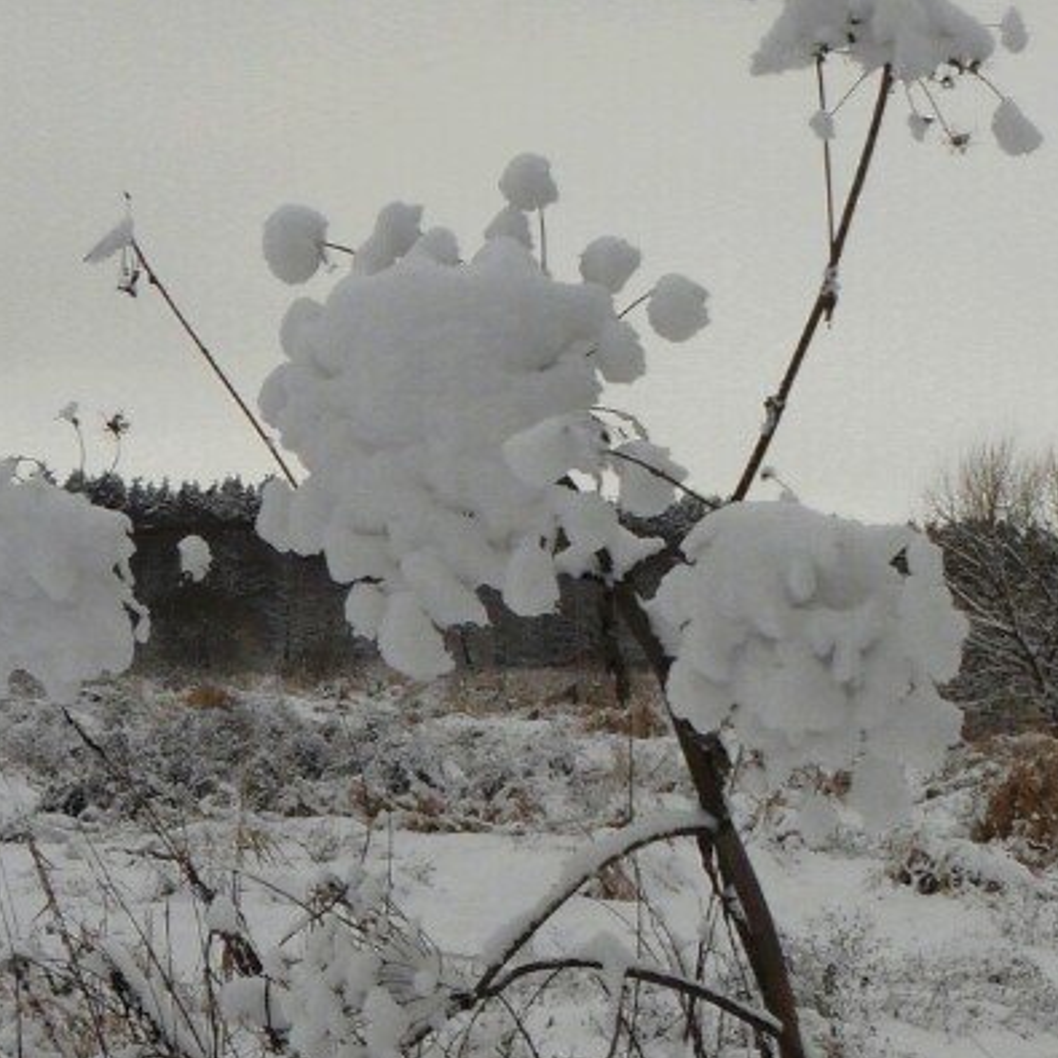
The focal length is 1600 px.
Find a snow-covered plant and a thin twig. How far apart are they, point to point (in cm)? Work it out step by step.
Snow-covered plant: pixel (403, 1045), depth ~ 218.8 cm
Thin twig: pixel (818, 301), depth ~ 204.5 cm
Offset in the image plane ~ 111.9 cm
Depth offset = 218.8 - 204.5 = 14.3 cm
Straight-line distance = sqrt(offset in the image plane**2 + depth offset**2) = sqrt(111.9**2 + 14.3**2) = 112.8 cm
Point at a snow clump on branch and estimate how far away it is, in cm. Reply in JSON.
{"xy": [464, 424], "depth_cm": 178.2}
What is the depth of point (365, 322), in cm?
181.6
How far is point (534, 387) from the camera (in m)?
1.800
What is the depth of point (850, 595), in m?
1.726
